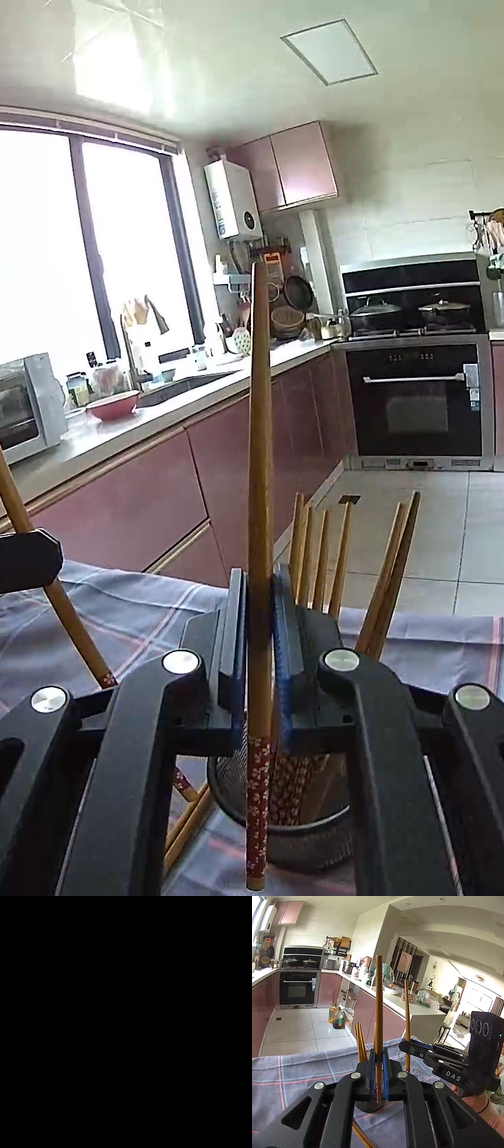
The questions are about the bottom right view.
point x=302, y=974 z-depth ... 174 cm
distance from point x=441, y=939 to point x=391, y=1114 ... 355 cm
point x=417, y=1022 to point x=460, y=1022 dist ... 436 cm
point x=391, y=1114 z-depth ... 25 cm
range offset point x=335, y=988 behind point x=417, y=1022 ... 142 cm
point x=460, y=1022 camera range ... 396 cm
